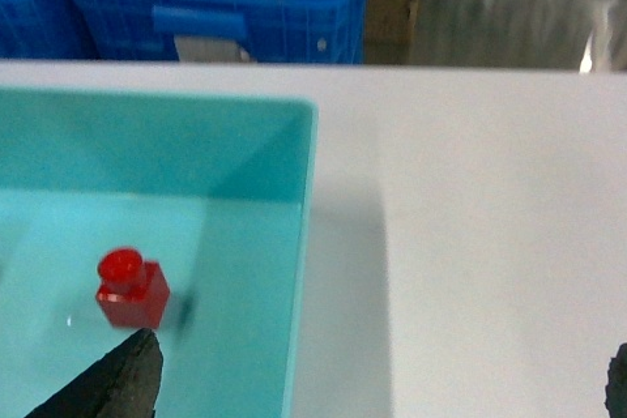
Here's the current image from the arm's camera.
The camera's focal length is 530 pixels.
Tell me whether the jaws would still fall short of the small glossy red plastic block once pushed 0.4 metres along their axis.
No
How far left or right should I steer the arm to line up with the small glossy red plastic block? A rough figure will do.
0.13 metres left, roughly.
